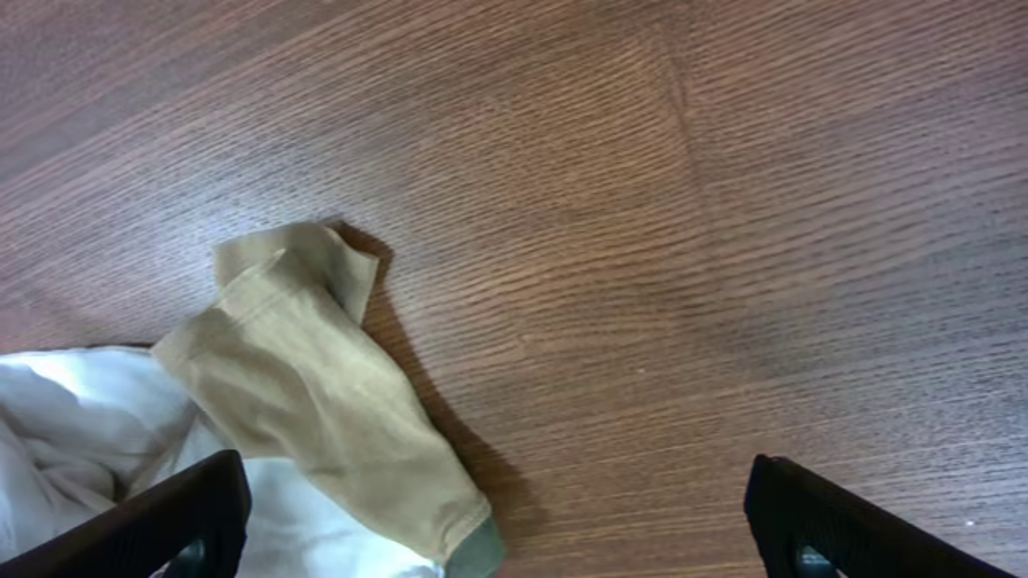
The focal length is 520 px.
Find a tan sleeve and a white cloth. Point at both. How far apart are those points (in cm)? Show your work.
Tan sleeve: pixel (286, 374), depth ≈ 20.9 cm
White cloth: pixel (105, 427), depth ≈ 24.8 cm
Gap in the image plane ≈ 11.0 cm
Depth gap = 24.8 − 20.9 = 3.9 cm
Distance = √(gap in the image plane² + depth gap²) = √(11.0² + 3.9²) = 11.7 cm
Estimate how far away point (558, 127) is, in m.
0.183
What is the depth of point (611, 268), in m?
0.187
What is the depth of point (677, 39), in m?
0.171
